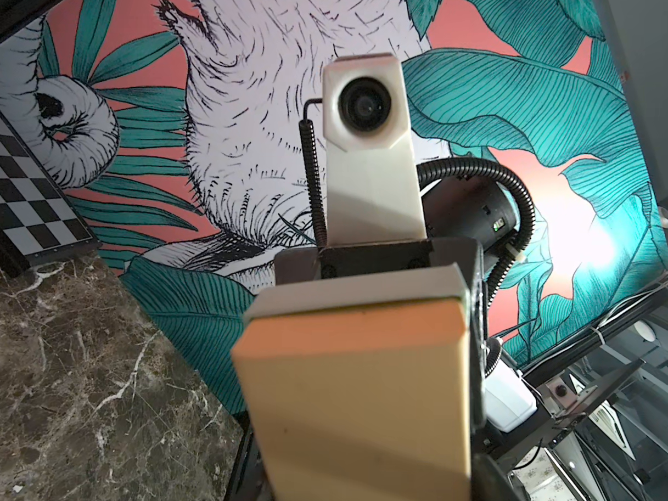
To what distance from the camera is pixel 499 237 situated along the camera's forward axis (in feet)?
0.773

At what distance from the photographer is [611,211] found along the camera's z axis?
2.344ft

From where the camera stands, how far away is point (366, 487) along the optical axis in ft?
0.257

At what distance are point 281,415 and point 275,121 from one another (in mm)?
630

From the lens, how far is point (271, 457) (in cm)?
7.9

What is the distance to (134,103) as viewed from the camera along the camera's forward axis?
0.650 m

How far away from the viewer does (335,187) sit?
17.2 centimetres

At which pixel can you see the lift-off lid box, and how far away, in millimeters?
(363,429), 75 millimeters

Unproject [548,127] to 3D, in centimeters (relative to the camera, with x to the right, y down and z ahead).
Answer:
(40.4, -21.7, 66.4)

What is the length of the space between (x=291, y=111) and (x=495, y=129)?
368 mm

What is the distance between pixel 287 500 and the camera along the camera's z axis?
0.268 ft

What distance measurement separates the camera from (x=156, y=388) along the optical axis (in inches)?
22.68

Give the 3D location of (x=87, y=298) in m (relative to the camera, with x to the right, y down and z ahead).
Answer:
(-0.342, 0.065, 0.558)

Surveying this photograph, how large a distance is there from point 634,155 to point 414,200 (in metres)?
0.785

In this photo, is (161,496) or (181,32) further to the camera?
(181,32)

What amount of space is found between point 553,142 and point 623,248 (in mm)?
290

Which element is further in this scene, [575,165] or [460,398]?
[575,165]

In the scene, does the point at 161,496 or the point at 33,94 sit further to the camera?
the point at 33,94
